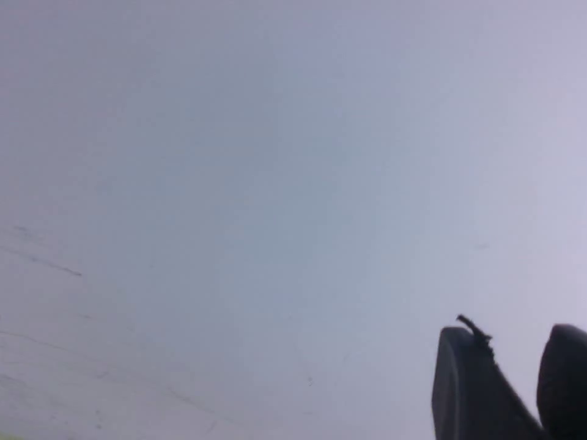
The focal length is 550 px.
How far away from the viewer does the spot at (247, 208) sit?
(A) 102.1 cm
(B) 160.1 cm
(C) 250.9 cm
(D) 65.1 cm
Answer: D
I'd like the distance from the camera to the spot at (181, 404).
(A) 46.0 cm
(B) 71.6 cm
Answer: B
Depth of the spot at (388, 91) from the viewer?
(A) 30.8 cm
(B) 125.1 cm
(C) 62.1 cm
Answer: C
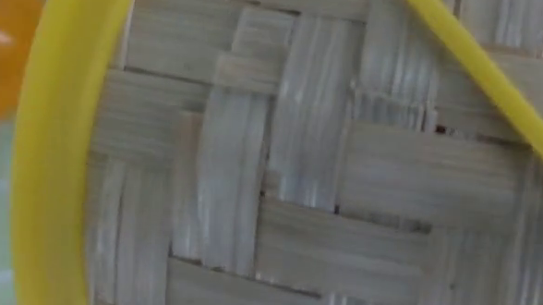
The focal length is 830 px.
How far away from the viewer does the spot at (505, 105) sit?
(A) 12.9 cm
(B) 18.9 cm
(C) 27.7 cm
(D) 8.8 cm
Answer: A
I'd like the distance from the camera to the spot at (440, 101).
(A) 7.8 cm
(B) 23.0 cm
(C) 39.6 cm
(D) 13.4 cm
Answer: D
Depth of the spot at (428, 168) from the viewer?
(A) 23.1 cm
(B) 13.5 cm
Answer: B
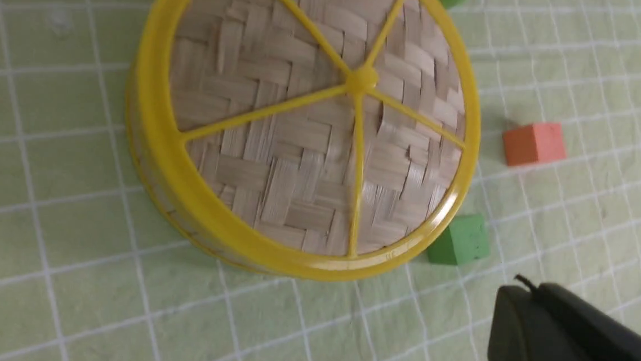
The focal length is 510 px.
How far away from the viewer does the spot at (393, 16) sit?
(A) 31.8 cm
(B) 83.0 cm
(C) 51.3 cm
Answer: A
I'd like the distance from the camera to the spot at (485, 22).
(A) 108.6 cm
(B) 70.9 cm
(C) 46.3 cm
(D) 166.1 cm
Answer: C
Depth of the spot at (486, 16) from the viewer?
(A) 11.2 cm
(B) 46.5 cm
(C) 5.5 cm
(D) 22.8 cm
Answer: B
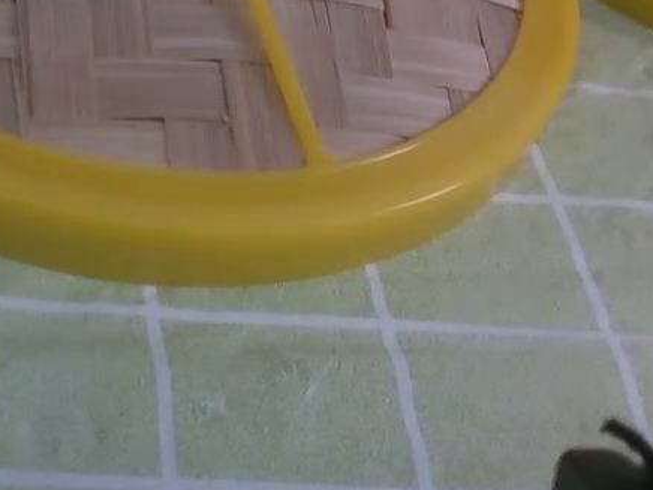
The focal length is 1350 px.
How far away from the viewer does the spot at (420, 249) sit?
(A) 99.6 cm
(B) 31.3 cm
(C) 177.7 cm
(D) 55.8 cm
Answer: B
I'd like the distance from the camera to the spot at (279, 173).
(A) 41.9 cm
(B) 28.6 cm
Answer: B
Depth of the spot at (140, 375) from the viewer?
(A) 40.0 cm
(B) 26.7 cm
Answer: B
